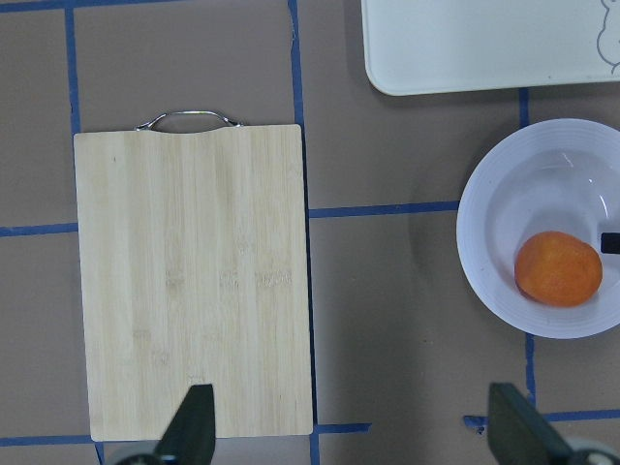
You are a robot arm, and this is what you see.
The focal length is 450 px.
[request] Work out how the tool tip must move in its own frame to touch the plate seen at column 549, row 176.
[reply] Right by 23.5 centimetres / up by 8.2 centimetres / forward by 32.6 centimetres.
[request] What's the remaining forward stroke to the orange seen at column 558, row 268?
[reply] 26.7 centimetres.
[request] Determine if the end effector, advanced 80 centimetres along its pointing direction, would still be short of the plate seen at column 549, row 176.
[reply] No.
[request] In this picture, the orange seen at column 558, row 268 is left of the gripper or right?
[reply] Right.
